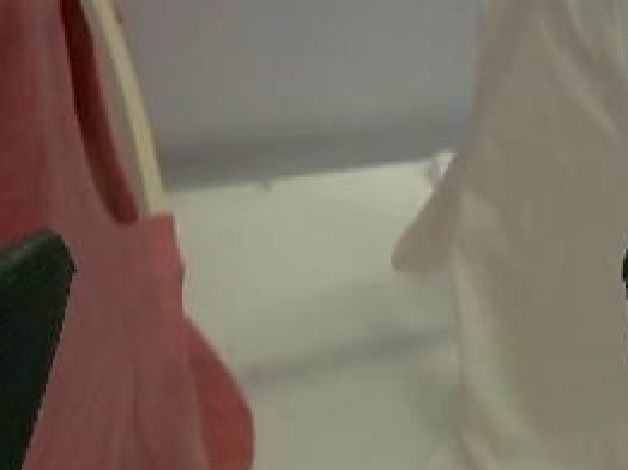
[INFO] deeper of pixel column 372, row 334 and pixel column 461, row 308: pixel column 372, row 334
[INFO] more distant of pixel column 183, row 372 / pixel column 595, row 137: pixel column 595, row 137
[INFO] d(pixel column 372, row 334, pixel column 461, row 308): 5.3 inches
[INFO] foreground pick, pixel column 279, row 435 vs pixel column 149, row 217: pixel column 149, row 217
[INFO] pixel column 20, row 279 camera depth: 5.3 inches
